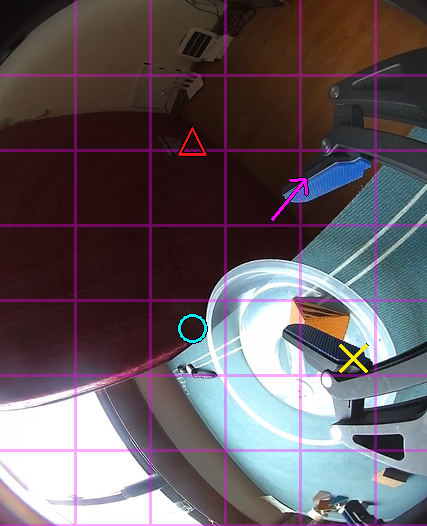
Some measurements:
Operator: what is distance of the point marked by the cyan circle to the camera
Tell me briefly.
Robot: About 17.5 inches.
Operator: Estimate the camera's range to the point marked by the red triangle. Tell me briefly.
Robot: The point marked by the red triangle sits about 41.0 inches away.
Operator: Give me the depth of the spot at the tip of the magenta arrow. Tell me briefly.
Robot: That's 3.5 inches.
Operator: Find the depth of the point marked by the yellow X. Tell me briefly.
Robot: 2.5 inches from the camera.
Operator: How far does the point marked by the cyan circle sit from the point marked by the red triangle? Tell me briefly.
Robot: Roughly 42.1 inches in a straight line.
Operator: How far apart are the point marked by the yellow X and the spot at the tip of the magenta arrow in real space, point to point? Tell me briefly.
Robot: Estimated: 3.3 inches.
